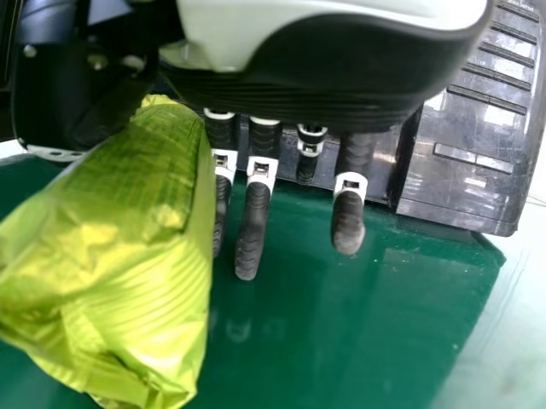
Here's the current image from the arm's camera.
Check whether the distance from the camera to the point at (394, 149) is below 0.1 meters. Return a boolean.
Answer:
false
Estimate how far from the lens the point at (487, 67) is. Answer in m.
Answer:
0.201
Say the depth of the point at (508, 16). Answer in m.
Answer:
0.188
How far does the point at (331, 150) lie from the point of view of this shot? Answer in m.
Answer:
0.235
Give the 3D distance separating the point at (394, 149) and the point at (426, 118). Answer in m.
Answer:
0.039
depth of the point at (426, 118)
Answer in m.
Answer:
0.218
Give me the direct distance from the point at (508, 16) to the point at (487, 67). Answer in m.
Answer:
0.052
